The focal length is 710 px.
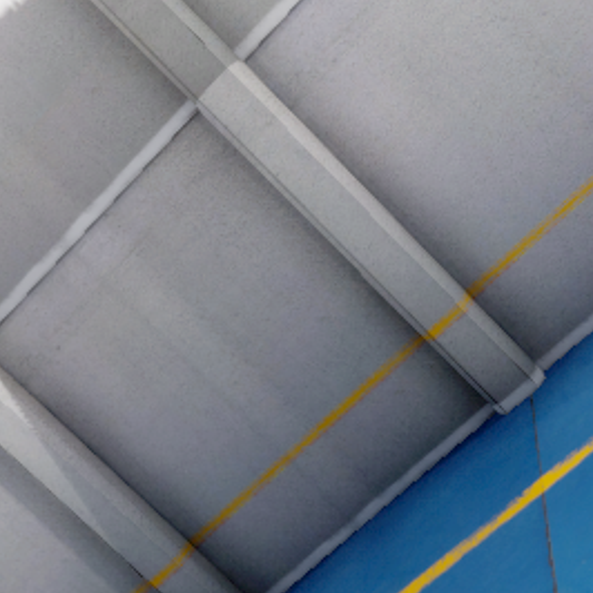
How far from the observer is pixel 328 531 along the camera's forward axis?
7623mm

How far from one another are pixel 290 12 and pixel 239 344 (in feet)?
10.4

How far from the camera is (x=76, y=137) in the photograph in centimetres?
713

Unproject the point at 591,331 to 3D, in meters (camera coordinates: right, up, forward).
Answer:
(2.77, -0.33, 6.31)

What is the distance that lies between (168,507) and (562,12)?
246 inches

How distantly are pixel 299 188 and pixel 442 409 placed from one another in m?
2.54

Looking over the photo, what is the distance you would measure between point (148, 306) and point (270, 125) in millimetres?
2249

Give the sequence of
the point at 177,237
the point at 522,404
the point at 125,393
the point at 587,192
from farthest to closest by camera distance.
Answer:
the point at 125,393 → the point at 177,237 → the point at 522,404 → the point at 587,192

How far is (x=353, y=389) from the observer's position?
7.11 meters

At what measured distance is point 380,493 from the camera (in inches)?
290

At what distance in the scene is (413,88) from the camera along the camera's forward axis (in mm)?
6150

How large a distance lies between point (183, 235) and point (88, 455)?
2561 millimetres

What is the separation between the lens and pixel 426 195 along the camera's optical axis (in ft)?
20.9

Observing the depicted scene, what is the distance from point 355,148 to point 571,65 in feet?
6.75

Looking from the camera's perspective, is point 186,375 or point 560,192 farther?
point 186,375

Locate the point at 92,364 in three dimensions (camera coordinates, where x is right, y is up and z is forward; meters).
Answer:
(-1.94, -0.64, 7.78)

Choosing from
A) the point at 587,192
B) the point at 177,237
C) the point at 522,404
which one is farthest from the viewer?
the point at 177,237

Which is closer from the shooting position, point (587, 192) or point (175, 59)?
point (587, 192)

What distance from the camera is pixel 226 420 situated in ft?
24.8

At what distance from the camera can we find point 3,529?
863cm

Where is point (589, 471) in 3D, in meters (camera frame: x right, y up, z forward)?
(1.95, -1.16, 4.54)

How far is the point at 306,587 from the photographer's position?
748 cm

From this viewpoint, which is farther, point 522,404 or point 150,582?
point 150,582
